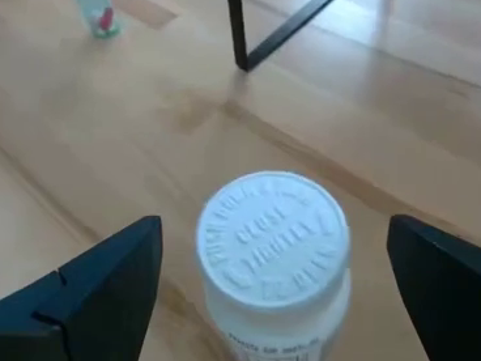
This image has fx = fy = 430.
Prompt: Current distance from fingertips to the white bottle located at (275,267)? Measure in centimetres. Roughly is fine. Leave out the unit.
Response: 1

